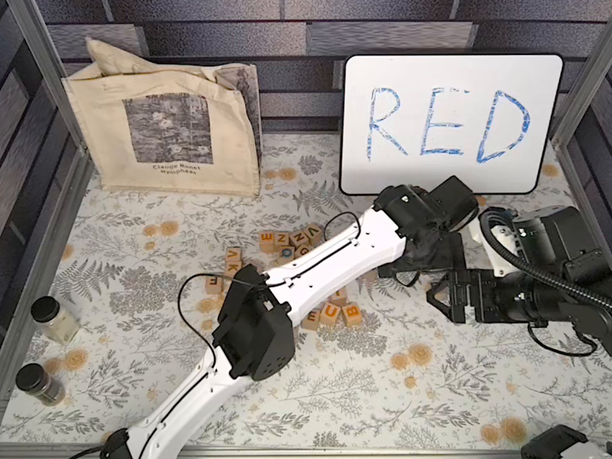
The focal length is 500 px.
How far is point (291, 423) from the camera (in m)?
0.82
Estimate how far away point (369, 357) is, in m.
0.89
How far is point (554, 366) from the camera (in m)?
0.88
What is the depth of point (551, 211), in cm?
54.7
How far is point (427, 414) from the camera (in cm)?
82.8
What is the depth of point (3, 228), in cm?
94.5
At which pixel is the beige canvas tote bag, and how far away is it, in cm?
(143, 123), 100.8 cm
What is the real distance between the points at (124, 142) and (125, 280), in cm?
28.0
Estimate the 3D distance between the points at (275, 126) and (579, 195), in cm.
75.3
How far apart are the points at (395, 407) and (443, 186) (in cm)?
39.6
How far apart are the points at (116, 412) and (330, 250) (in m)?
0.51
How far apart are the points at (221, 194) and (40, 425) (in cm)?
53.7
